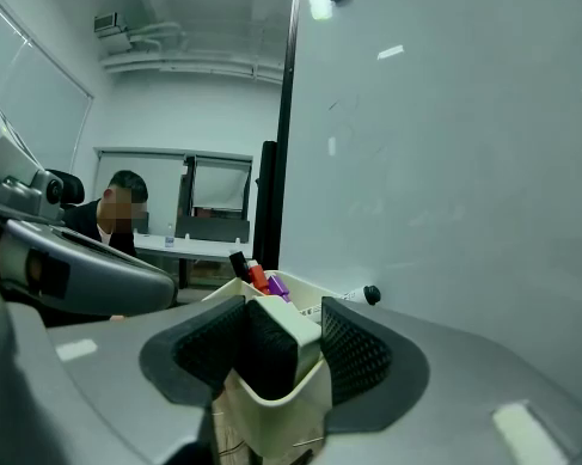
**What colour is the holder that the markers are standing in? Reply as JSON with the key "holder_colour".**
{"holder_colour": "cream white"}

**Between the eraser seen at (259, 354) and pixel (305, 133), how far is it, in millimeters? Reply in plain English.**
It comes to 214 mm.

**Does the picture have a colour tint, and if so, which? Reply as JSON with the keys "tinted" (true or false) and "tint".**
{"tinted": true, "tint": "green"}

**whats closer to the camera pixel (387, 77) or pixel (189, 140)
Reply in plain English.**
Looks like pixel (387, 77).

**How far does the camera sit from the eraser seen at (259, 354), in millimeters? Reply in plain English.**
About 105 mm.

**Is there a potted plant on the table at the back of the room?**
No, there is no potted plant on that table.

